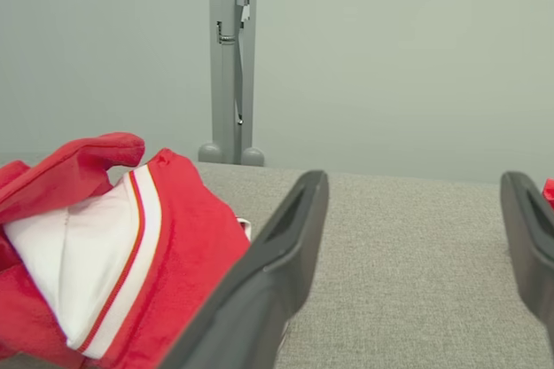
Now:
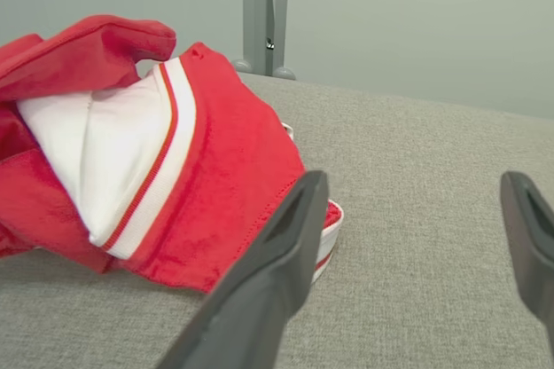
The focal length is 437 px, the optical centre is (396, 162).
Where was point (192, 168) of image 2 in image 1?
[157, 269]
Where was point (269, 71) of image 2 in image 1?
[238, 152]
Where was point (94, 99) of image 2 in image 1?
[70, 214]
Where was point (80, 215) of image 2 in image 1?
[58, 322]
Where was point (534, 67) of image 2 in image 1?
[486, 134]
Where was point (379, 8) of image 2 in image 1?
[339, 89]
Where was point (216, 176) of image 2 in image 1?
[179, 275]
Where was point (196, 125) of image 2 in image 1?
[161, 229]
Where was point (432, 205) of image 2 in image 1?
[379, 283]
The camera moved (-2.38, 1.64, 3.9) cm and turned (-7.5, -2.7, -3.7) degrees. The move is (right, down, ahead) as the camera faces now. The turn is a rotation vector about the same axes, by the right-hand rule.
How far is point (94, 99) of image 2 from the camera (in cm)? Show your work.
Match in image 1: (70, 214)
Lens distortion: too large to triangulate
Estimated depth ≈ 21.1 cm
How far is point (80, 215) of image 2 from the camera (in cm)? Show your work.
Match in image 1: (58, 322)
Lens distortion: too large to triangulate
Estimated depth ≈ 16.7 cm
